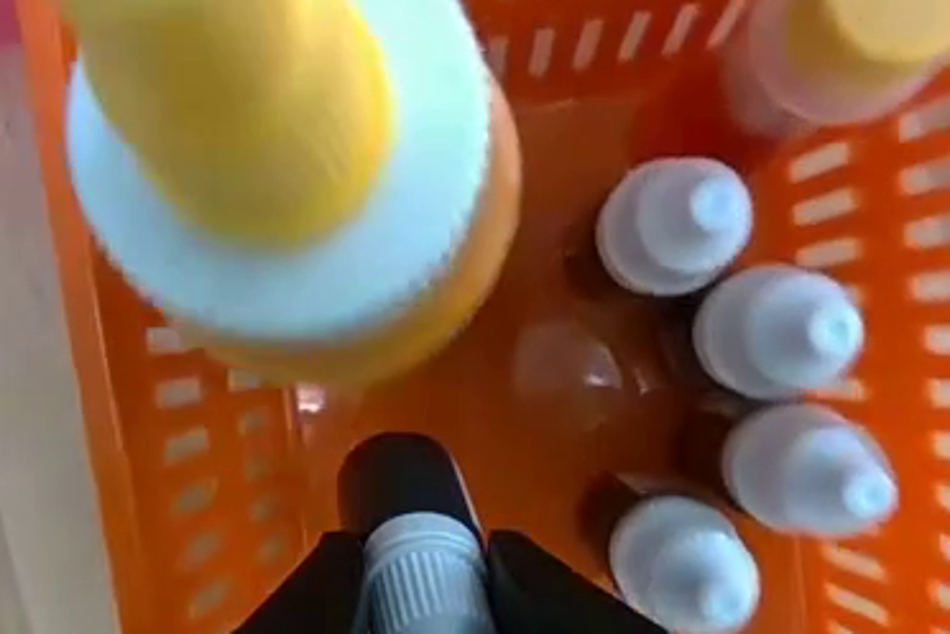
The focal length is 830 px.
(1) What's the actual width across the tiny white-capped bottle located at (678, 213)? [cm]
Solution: 1.9 cm
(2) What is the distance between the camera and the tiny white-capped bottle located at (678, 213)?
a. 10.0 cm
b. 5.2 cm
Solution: a. 10.0 cm
